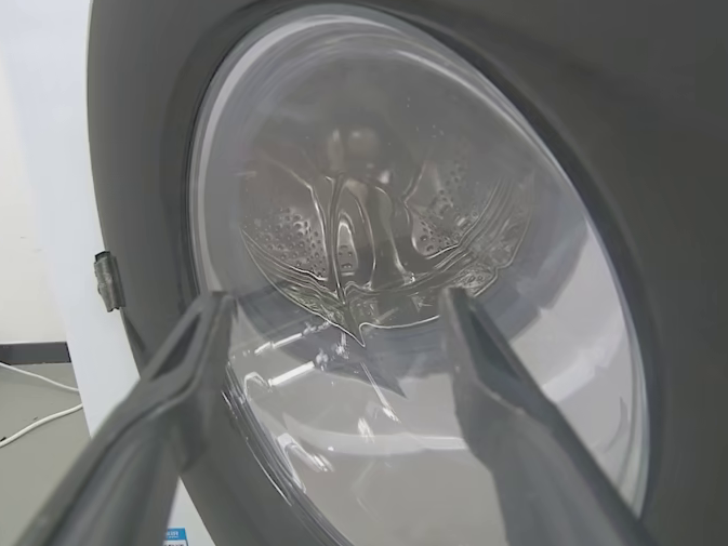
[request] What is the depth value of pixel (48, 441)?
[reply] Somewhere near 90cm.
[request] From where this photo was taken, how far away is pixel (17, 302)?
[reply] Around 108cm.
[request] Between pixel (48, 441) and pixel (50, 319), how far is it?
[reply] roughly 30cm
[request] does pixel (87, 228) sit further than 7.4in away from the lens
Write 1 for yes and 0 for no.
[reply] 1
